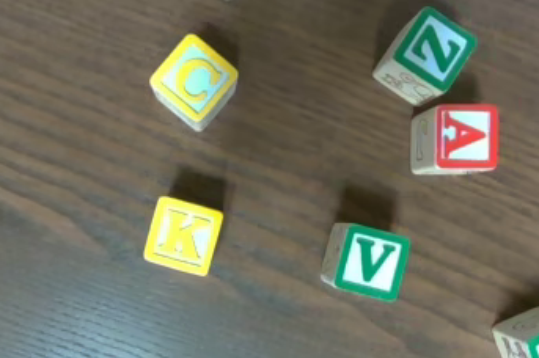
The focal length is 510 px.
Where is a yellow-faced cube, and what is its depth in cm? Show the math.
Pixel: (186, 223)
Edge pixels: (152, 227), (215, 245)
Size in the image = sqrt((215 - 152)**2 + (245 - 227)**2) = 66 px
Physical size ~ 2.9 cm
Distance = focal length * physical size / size in the image = 510 * 2.9 / 66 = 22.4 cm
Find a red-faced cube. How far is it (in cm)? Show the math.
Pixel: (456, 129)
Edge pixels: (454, 105), (454, 173)
Size in the image = 173 - 105 = 68 px
Physical size ~ 3.1 cm
Distance = focal length * physical size / size in the image = 510 * 3.1 / 68 = 23.2 cm
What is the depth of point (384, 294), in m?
0.23
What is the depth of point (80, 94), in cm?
25.5
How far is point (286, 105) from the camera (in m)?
0.26
